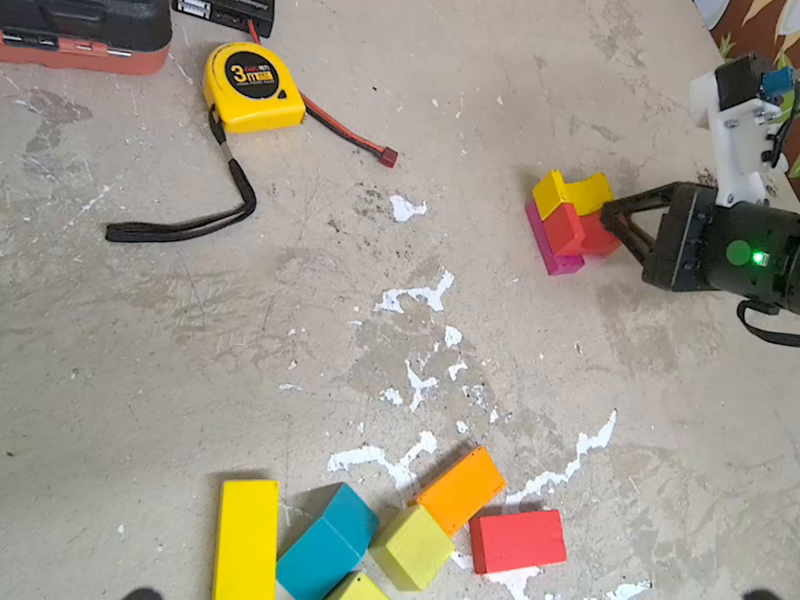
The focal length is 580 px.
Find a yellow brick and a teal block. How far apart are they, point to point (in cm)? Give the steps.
Yellow brick: pixel (245, 565), depth: about 28.3 cm
Teal block: pixel (319, 560), depth: about 29.6 cm
Offset across the image: about 3.4 cm
Depth offset = 29.6 - 28.3 = 1.3 cm
Distance = sqrt(offset across the image^2 + depth offset^2) = sqrt(3.4^2 + 1.3^2) = 3.6 cm
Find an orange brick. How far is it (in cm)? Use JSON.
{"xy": [474, 482], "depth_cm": 35.5}
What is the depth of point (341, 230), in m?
0.399
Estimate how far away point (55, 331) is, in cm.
29.8
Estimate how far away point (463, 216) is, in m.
0.454
